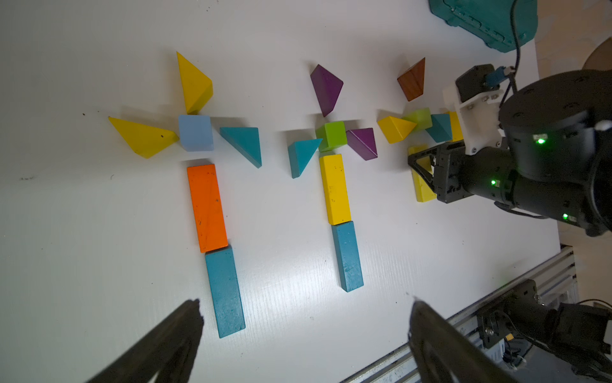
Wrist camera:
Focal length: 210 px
* **fingertip-to-orange bar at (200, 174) distance:** 19.3 cm
* **the green cube at (332, 132) in-plane end effector correction:** right 3.6 cm, up 2.6 cm
